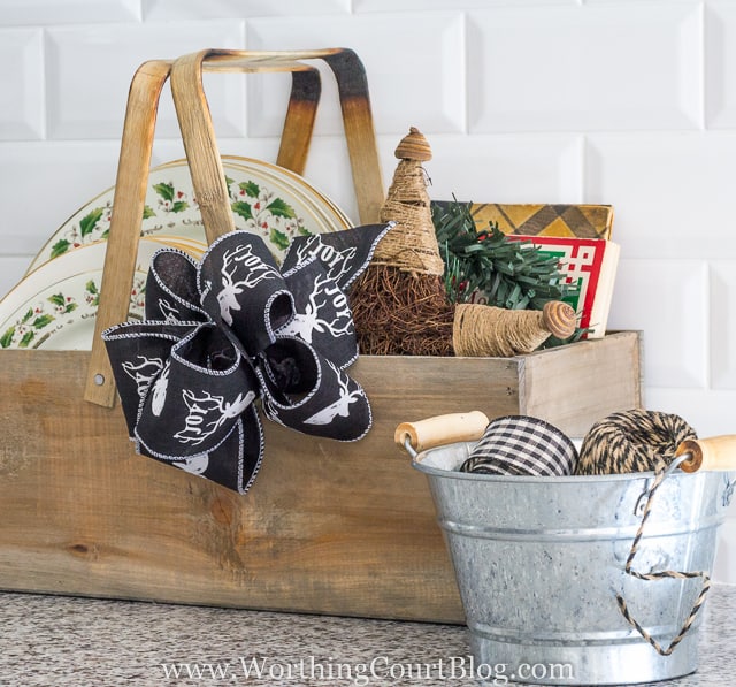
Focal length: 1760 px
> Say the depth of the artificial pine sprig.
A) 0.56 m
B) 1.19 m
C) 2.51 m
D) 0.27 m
B) 1.19 m
